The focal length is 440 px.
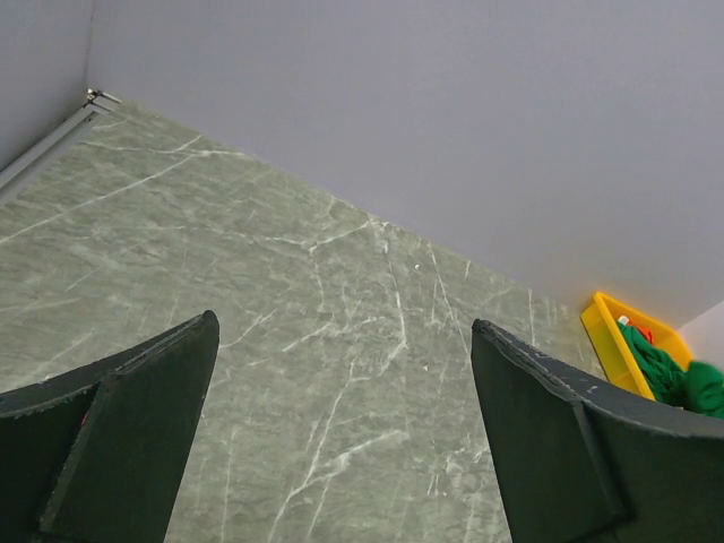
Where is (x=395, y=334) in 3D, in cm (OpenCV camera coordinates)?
(4.7, 8.0, 59.4)

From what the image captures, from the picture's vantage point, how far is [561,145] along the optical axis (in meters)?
0.68

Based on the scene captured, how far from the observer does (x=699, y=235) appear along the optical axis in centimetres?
78.8

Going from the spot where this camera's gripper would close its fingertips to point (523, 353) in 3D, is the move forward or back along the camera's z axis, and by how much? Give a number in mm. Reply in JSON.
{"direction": "back", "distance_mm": 41}

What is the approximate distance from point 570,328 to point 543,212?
24.6 centimetres

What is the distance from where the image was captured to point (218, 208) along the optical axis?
588mm

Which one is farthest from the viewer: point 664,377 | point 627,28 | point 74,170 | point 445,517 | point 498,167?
point 664,377

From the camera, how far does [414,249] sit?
761 mm

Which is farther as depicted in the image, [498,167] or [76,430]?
[498,167]

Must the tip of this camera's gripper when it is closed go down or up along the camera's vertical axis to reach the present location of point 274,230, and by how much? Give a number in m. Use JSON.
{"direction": "up", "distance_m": 0.079}

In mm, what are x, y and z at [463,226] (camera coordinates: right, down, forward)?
(182, -84, 784)

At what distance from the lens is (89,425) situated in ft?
0.27

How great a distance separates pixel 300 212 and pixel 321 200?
6.2 centimetres

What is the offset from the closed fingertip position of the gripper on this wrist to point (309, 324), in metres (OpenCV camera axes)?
(-0.055, 0.042, 0.382)

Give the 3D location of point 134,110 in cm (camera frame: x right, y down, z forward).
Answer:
(-32.9, -23.8, 63.7)

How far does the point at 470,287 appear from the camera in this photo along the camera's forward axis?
764mm

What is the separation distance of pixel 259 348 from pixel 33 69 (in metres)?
0.41

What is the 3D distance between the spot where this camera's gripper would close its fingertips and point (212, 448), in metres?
0.29

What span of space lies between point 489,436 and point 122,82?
2.344 feet

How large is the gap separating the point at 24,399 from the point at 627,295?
1010mm

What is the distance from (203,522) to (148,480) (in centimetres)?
28.8

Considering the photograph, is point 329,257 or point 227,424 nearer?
point 227,424

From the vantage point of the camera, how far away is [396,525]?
1.369 ft

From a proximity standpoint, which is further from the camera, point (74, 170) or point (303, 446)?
point (74, 170)

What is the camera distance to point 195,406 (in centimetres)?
13.1

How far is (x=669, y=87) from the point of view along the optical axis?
619 millimetres

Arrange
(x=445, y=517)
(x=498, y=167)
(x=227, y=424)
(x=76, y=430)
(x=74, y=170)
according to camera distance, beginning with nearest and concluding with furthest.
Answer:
(x=76, y=430)
(x=227, y=424)
(x=445, y=517)
(x=74, y=170)
(x=498, y=167)
